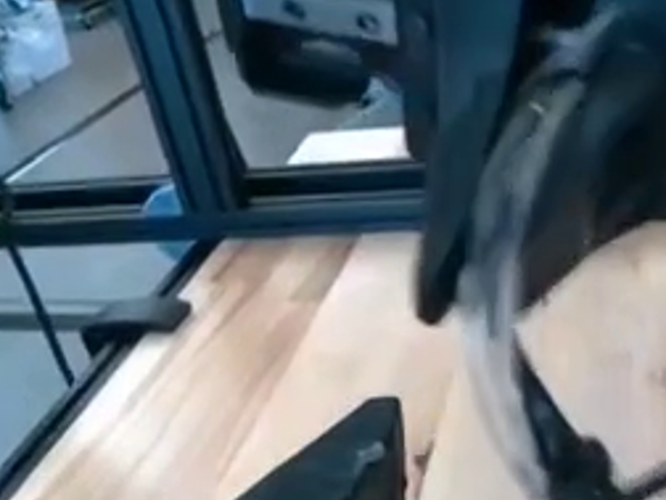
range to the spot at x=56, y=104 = 352.1 cm
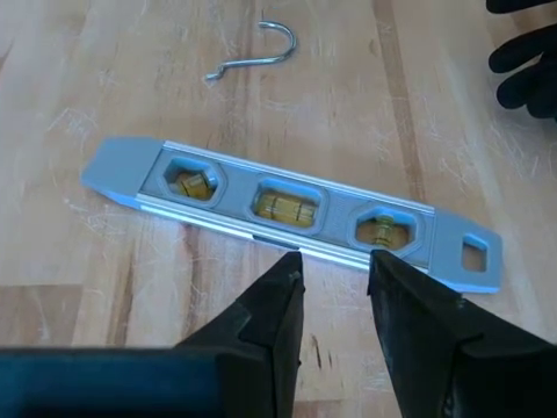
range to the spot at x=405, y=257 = 18.4 cm
